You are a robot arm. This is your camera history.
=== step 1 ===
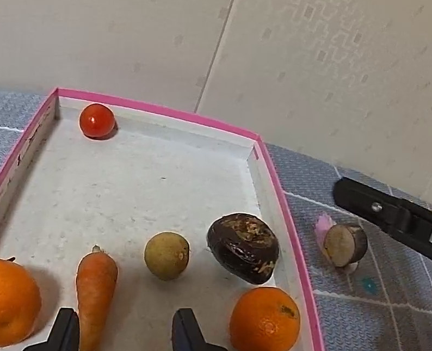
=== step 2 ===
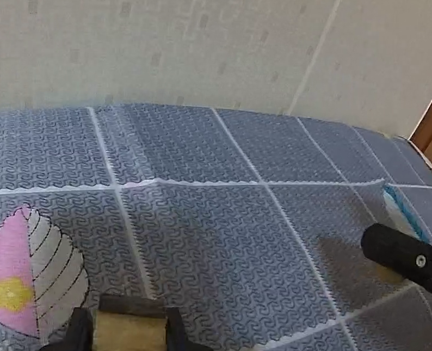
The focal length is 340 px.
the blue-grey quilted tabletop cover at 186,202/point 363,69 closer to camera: blue-grey quilted tabletop cover at 186,202
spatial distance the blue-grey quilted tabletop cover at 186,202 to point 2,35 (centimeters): 15.8
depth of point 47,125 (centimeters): 19.4
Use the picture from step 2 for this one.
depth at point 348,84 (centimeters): 37.0
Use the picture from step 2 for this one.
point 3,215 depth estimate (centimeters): 13.4
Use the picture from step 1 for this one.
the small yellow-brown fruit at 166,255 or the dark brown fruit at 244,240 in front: small yellow-brown fruit
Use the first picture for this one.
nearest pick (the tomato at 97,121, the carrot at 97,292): carrot
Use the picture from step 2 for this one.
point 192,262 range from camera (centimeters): 15.5
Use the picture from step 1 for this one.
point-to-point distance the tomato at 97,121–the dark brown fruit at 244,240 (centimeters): 14.6
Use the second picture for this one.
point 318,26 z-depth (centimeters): 29.2
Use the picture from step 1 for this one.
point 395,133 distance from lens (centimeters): 38.9
